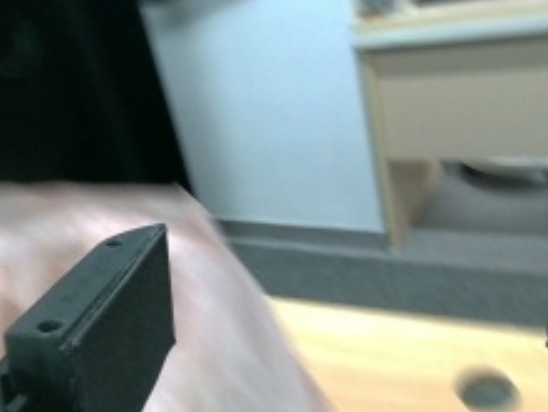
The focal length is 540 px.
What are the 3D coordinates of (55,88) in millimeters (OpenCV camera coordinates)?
(-653, -354, 1681)

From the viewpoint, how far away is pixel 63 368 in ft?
0.219

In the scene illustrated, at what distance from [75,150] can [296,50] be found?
75.3cm

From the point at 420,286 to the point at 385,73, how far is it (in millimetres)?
639

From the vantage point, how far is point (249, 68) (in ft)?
5.610

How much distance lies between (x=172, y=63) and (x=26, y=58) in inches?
17.30

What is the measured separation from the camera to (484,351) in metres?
0.497

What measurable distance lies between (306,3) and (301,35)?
92mm

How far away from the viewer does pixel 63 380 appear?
67 millimetres

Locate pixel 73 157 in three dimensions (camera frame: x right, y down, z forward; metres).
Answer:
(-0.620, -0.149, 1.729)

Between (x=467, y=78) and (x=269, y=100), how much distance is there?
0.619m

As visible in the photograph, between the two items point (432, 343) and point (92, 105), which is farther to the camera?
point (92, 105)

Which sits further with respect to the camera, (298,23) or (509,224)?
(509,224)

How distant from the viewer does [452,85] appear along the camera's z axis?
1.464 meters

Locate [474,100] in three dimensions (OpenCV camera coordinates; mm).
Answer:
(555, -290, 1452)

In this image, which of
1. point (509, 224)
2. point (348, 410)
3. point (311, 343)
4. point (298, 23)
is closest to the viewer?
point (348, 410)

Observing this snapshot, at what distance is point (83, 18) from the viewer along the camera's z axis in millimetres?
1550

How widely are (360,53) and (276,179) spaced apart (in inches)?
21.35

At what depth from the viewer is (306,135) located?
174.3cm

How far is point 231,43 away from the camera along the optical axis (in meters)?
1.695

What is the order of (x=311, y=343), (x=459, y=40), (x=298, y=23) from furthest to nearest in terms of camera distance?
(x=298, y=23), (x=459, y=40), (x=311, y=343)

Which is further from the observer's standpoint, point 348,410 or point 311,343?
point 311,343

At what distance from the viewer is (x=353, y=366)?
20.52 inches
